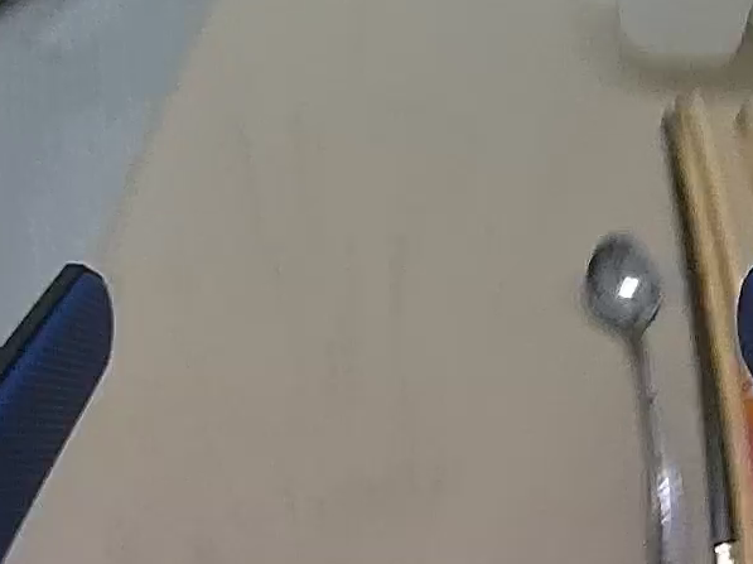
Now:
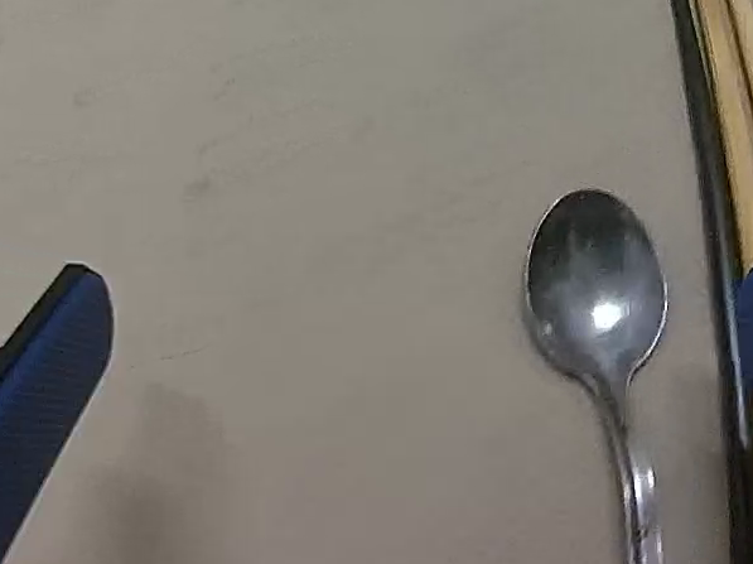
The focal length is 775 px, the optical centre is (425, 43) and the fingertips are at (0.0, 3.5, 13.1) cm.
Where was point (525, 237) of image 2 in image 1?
[583, 259]
